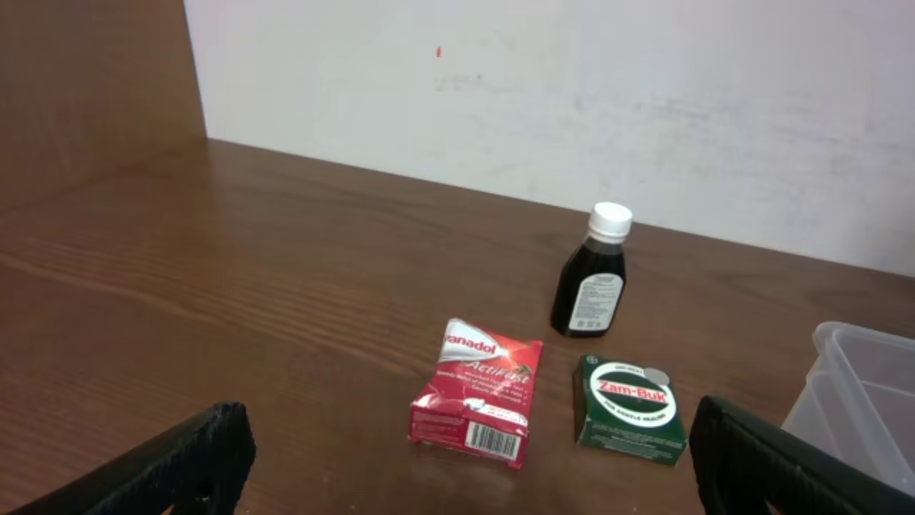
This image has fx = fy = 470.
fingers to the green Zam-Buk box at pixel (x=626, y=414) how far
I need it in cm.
Approximately 22.7 cm
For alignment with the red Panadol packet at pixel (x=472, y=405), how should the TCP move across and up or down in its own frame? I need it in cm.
0.7 cm right / 12.1 cm down
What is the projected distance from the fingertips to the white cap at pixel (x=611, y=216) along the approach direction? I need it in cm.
Approximately 24.4 cm
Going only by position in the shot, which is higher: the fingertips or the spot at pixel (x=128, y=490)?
The fingertips
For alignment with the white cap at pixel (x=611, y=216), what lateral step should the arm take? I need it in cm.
10.8 cm right
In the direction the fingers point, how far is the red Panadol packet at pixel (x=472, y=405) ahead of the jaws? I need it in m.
Approximately 0.132 m
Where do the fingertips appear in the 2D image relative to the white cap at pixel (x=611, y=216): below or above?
Below
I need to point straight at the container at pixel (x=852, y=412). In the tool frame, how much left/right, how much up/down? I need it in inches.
7.0 in right / 3.2 in down
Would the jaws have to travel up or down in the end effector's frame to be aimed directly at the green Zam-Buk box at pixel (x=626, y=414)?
Down
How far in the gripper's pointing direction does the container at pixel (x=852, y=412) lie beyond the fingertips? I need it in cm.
Approximately 8.6 cm
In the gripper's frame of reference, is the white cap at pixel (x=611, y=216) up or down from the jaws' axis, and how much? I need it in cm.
4.8 cm down
